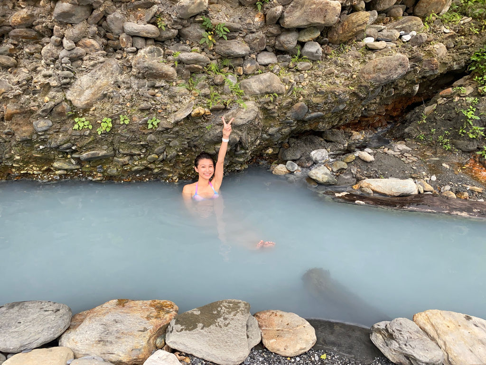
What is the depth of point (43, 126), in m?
4.492
